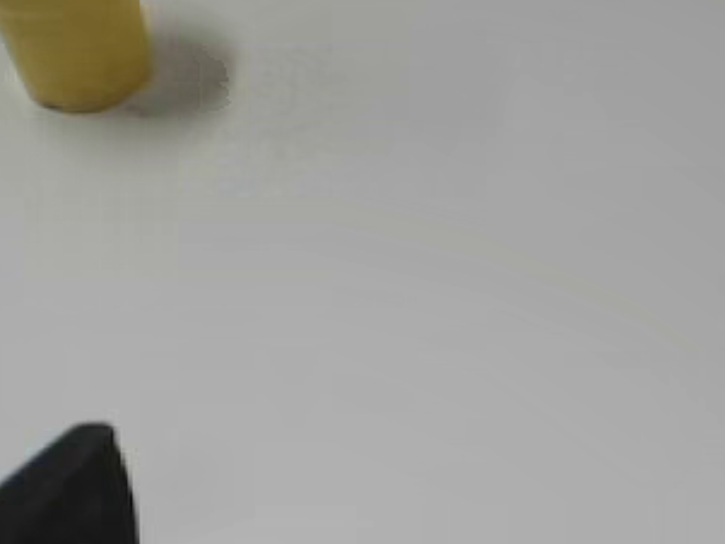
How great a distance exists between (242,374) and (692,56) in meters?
0.22

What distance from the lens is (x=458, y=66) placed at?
45.9 centimetres

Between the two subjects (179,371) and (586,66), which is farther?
(586,66)

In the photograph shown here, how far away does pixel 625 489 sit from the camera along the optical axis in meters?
0.34

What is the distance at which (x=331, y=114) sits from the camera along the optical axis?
448 mm

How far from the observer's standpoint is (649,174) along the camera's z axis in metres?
0.42

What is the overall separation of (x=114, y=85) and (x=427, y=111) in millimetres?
116

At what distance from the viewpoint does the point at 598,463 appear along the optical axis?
351 millimetres

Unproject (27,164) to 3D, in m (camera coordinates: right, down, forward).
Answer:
(-0.119, -0.039, 0.443)

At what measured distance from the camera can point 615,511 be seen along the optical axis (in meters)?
0.34

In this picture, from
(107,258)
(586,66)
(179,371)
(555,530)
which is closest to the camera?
(555,530)

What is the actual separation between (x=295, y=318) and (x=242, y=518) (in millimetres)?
71

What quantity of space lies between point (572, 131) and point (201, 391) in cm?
16.6

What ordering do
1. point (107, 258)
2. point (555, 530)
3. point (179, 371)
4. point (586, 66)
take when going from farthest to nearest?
1. point (586, 66)
2. point (107, 258)
3. point (179, 371)
4. point (555, 530)

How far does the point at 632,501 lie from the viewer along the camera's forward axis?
342mm

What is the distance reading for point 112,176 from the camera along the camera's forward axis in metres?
0.44

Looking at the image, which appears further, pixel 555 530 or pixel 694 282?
pixel 694 282

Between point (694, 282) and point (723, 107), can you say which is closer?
point (694, 282)

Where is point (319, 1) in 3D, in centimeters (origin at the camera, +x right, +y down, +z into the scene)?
(-1.7, -11.1, 48.7)

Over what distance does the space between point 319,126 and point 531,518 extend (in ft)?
0.58

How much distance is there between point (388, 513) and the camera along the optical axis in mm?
347

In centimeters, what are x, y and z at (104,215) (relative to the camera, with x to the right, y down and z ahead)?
(-8.9, -2.0, 42.6)

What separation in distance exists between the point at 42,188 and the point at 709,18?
264 millimetres
